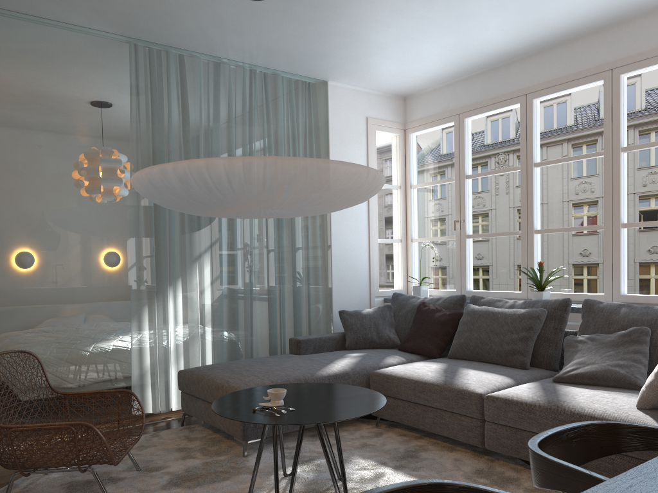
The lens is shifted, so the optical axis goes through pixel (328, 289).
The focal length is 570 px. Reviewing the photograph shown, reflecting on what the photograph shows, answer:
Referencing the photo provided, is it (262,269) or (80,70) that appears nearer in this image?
(80,70)

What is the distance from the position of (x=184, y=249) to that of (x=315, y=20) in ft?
6.17

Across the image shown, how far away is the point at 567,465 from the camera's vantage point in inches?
49.8

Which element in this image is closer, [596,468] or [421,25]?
[596,468]

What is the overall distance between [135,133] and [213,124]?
0.63m

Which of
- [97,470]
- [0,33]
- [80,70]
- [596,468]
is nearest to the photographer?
[596,468]

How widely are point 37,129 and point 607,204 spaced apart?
3930 millimetres

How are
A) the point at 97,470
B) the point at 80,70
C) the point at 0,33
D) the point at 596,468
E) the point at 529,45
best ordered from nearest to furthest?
the point at 596,468, the point at 97,470, the point at 0,33, the point at 80,70, the point at 529,45

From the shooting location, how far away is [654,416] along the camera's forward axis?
8.34 feet

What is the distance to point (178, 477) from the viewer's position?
3.04 meters

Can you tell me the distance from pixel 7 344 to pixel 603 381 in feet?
11.7

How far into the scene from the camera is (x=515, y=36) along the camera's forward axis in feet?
13.7

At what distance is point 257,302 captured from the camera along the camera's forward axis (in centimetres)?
470

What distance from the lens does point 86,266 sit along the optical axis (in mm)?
3895

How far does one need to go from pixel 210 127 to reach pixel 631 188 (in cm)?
5967

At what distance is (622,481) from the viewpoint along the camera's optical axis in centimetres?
114

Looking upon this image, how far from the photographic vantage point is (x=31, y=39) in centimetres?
367

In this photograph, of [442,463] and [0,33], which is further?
[0,33]

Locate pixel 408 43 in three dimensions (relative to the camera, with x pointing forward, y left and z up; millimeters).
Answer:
(4275, -597, 1847)

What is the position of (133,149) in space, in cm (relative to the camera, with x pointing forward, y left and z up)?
(407, 140, 100)

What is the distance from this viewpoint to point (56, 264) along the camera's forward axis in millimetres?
3779

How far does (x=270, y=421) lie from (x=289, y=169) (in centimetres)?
117

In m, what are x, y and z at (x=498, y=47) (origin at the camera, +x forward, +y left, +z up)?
(4.39, -1.31, 1.87)
